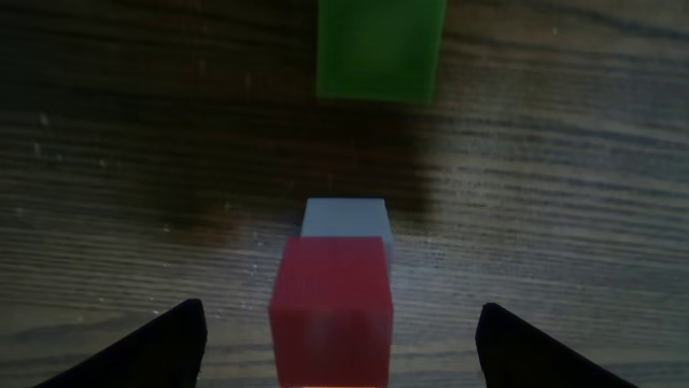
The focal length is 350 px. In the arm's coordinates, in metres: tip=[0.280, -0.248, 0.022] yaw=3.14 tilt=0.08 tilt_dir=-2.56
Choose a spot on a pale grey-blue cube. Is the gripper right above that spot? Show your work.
Pale grey-blue cube: at (345, 219)
Where the gripper would land: (337, 324)
Gap right in the picture ≈ 0.002 m
Gap up in the picture ≈ 0.022 m
Picture right, in the arm's axes = (cos(yaw), sin(yaw)) = (cos(3.14), sin(3.14)) = (-1.000, 0.002)
Picture up, in the arm's axes = (-sin(yaw), cos(yaw)) = (-0.002, -1.000)
Move = gap right × picture right + gap up × picture up = 0.002 × (-1.000, 0.002) + 0.022 × (-0.002, -1.000) = (-0.002, -0.022) m
Target = tip + move = (0.280, -0.248) + (-0.002, -0.022) = (0.278, -0.270) m
Distance to move = √((-0.002)² + (-0.022)²) = 0.022 m
Lined up (within 0.02 m)? 0.022 ≥ 0.02, so no
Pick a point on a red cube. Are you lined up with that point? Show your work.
Red cube: at (331, 307)
Where the gripper would land: (337, 324)
Gap right in the picture ≈ -0.001 m
Gap up in the picture ≈ 0.021 m
Picture right, in the arm's axes = (cos(yaw), sin(yaw)) = (cos(3.14), sin(3.14)) = (-1.000, 0.002)
Picture up, in the arm's axes = (-sin(yaw), cos(yaw)) = (-0.002, -1.000)
Move = gap right × picture right + gap up × picture up = -0.001 × (-1.000, 0.002) + 0.021 × (-0.002, -1.000) = (0.001, -0.021) m
Target = tip + move = (0.280, -0.248) + (0.001, -0.021) = (0.281, -0.269) m
Distance to move = √(0.001² + (-0.021)²) = 0.021 m
Lined up (within 0.02 m)? 0.021 ≥ 0.02, so no
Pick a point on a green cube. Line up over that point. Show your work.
Green cube: at (379, 49)
Where the gripper would land: (337, 324)
Gap right in the picture ≈ 0.010 m
Gap up in the picture ≈ 0.070 m
Picture right, in the arm's axes = (cos(yaw), sin(yaw)) = (cos(3.14), sin(3.14)) = (-1.000, 0.002)
Picture up, in the arm's axes = (-sin(yaw), cos(yaw)) = (-0.002, -1.000)
Move = gap right × picture right + gap up × picture up = 0.010 × (-1.000, 0.002) + 0.070 × (-0.002, -1.000) = (-0.010, -0.070) m
Target = tip + move = (0.280, -0.248) + (-0.010, -0.070) = (0.270, -0.318) m
Distance to move = √((-0.010)² + (-0.070)²) = 0.071 m
Lined up before moving (within 0.02 m)? 0.071 ≥ 0.02, so no
